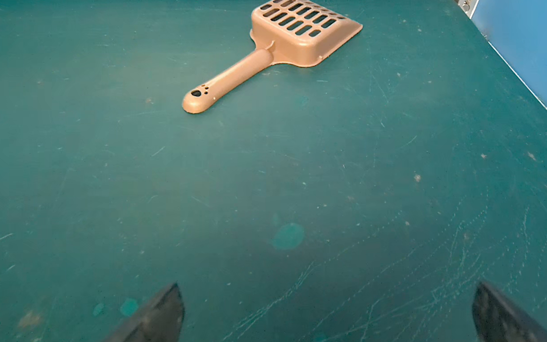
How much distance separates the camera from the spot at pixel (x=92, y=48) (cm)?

32.2

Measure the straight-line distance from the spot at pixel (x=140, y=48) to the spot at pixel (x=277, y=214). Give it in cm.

23.0

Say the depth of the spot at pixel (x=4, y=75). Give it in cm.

29.8

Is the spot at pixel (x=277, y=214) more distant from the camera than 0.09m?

yes

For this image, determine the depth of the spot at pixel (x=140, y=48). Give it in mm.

321

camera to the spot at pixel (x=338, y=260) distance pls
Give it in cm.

18.3

